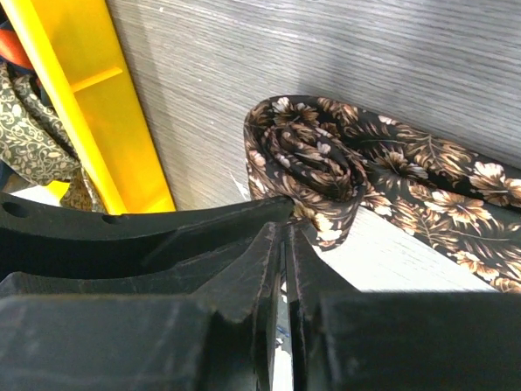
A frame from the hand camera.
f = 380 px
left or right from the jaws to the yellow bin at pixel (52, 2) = left
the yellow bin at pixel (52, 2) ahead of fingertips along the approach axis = 14.4 centimeters
